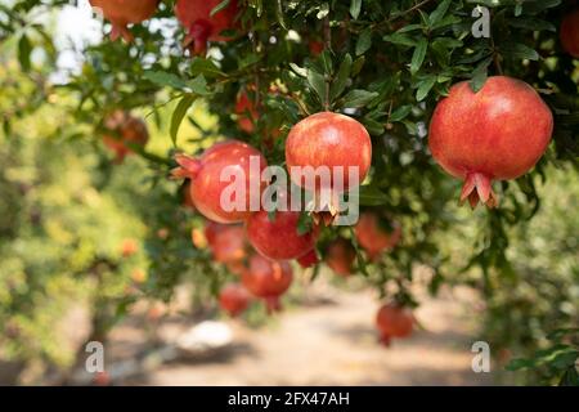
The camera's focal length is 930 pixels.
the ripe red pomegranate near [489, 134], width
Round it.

About 4 in

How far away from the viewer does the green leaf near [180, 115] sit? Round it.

About 33 in

